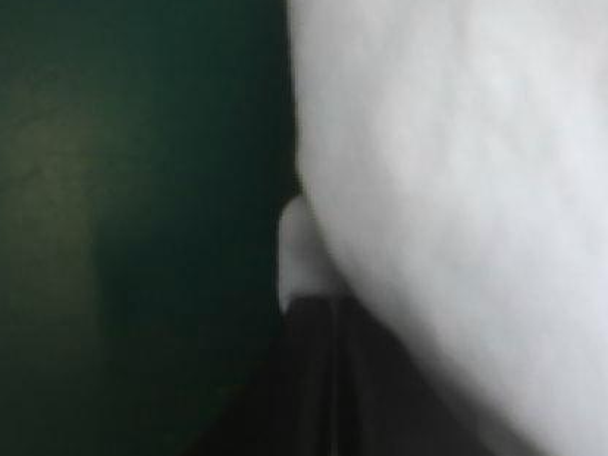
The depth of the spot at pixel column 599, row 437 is 0.090 meters.
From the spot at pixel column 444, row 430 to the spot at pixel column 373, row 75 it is 0.043 meters.
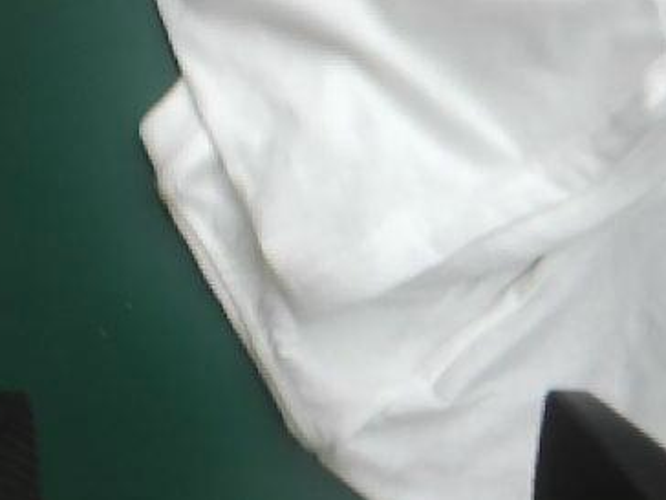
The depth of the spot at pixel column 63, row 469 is 0.316 meters.
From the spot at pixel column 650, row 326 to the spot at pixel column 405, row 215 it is 0.106 meters.
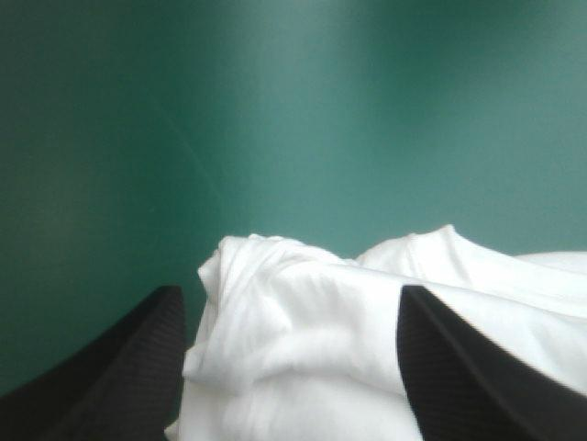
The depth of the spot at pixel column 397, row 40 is 0.310 meters.
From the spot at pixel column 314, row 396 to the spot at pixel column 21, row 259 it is 0.156 meters.
